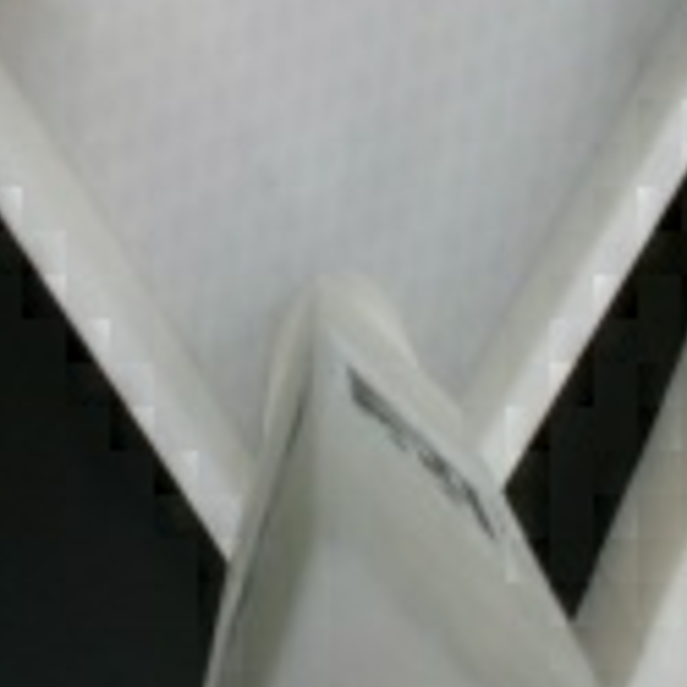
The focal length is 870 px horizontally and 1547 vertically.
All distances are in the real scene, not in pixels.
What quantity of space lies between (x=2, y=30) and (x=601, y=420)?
14.1cm

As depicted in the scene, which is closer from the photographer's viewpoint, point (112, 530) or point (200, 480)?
point (200, 480)

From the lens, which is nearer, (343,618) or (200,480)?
(343,618)

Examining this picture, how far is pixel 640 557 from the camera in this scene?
0.616 feet

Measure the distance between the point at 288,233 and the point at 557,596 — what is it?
0.08 m

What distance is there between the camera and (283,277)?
193 millimetres

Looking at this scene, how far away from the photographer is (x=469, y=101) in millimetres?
190

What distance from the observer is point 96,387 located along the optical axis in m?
0.19

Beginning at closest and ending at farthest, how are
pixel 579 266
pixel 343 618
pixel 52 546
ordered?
pixel 343 618 < pixel 579 266 < pixel 52 546

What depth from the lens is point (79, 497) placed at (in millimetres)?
197

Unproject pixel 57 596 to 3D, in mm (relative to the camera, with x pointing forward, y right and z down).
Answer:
(199, -66, 33)

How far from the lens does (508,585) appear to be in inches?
3.41

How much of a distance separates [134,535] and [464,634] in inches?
5.86

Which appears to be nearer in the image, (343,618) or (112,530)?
(343,618)

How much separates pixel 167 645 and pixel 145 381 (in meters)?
0.04

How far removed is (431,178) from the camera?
0.19 metres

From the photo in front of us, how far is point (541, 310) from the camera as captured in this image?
179 millimetres

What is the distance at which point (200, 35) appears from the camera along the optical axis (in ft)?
0.61

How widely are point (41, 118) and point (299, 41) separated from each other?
0.185 feet

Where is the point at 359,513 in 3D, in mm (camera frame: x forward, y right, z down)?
(65, 1, 7)

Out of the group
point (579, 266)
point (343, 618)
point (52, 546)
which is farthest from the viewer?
point (52, 546)

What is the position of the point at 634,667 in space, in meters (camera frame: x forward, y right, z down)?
(0.176, 0.060, 0.037)

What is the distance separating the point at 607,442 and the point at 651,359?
14mm
